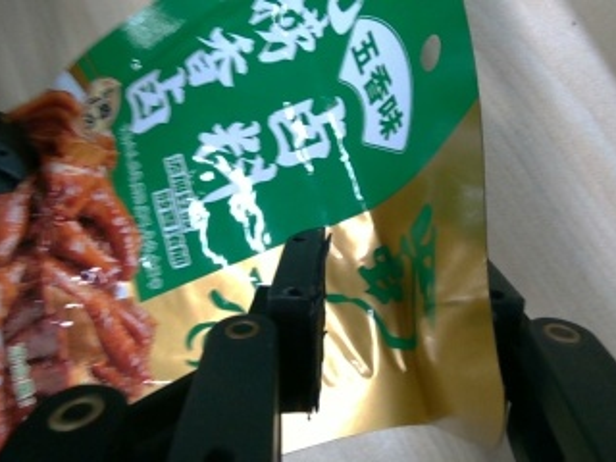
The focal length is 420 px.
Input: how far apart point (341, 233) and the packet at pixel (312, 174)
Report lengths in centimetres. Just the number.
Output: 2.0
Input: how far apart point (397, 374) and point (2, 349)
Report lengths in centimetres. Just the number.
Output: 15.2
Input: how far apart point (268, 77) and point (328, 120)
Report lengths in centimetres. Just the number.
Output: 2.5
